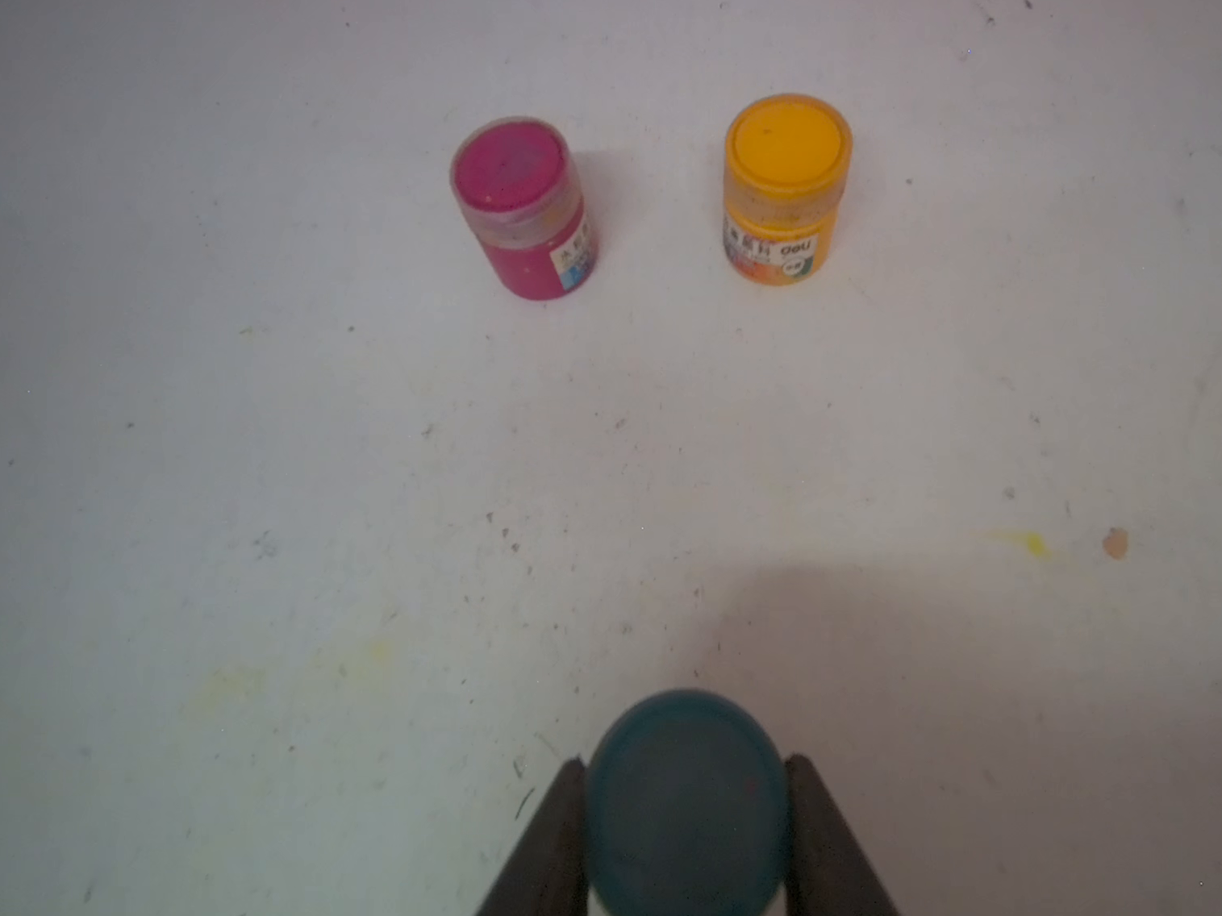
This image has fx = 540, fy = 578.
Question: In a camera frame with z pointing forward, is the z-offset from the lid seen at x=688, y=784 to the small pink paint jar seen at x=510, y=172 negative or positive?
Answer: positive

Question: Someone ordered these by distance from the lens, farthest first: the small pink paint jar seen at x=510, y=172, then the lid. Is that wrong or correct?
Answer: correct

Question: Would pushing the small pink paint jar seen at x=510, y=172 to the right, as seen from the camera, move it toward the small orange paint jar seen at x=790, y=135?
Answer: yes

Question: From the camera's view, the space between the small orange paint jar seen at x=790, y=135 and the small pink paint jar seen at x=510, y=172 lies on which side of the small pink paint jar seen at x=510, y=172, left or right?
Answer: right

